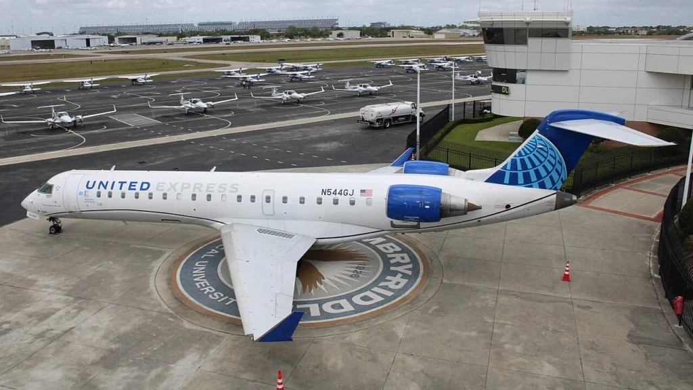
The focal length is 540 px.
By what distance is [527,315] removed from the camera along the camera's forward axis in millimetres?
17891

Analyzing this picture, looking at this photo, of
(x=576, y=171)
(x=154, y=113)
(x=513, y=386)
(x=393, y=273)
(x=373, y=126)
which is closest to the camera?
(x=513, y=386)

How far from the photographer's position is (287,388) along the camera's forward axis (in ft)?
47.1

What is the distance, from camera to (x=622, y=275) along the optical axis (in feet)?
68.0

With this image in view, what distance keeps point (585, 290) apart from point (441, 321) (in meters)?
5.84

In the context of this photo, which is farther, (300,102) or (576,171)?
(300,102)

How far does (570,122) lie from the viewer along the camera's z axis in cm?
1977

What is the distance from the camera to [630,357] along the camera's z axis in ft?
50.6

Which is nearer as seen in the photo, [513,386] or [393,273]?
[513,386]

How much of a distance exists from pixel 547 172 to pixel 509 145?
22809 mm

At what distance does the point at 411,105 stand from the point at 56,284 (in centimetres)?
4048

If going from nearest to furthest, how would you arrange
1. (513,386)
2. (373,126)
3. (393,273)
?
(513,386)
(393,273)
(373,126)

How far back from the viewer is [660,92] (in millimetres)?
37500

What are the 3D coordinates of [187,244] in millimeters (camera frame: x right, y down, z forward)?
(-7154, 2242, 24531)

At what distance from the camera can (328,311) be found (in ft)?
60.4

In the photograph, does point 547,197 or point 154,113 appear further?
point 154,113

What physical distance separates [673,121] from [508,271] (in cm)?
2316

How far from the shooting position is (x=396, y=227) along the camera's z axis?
67.1 feet

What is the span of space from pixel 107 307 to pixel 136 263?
13.2 feet

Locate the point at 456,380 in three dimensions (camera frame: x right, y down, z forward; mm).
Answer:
(2938, 4945, 14539)

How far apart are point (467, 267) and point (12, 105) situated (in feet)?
230

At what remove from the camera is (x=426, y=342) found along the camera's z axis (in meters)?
16.4

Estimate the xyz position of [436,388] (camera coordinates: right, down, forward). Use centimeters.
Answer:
(234, 505, 1421)
